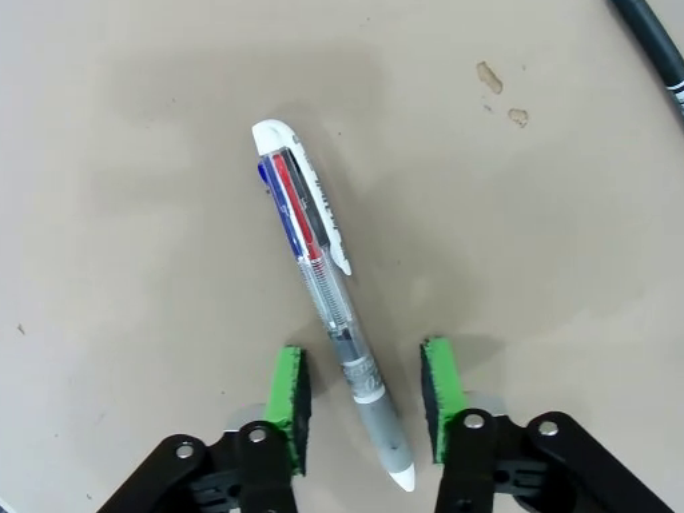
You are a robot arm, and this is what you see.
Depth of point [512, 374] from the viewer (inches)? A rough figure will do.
Looks like 6 in.
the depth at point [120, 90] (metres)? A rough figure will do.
I'd estimate 0.13 m.
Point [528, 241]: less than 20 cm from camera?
Yep.
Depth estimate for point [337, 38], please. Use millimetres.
Its depth is about 124 mm.
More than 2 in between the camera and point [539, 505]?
Yep.
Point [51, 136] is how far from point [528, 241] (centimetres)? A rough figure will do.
My estimate is 16 cm.
